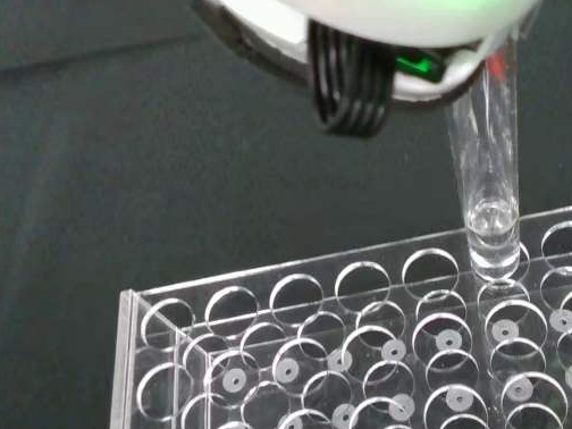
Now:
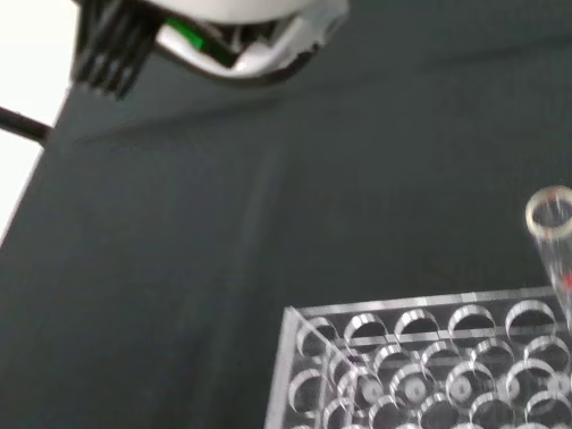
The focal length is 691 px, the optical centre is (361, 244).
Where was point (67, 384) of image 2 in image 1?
out of view
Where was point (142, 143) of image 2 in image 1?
out of view
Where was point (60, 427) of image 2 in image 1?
out of view
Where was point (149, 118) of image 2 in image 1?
out of view
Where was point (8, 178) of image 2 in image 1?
out of view
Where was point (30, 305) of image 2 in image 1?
out of view
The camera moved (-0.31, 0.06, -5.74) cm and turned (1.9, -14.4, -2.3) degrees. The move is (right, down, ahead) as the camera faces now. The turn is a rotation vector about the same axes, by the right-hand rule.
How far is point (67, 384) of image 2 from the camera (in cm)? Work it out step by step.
Same point in image 1: out of view, so can't triangulate
Depth by eye ≈ 46.4 cm
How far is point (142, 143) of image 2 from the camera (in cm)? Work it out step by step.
Same point in image 1: out of view, so can't triangulate
Depth by eye ≈ 56.8 cm
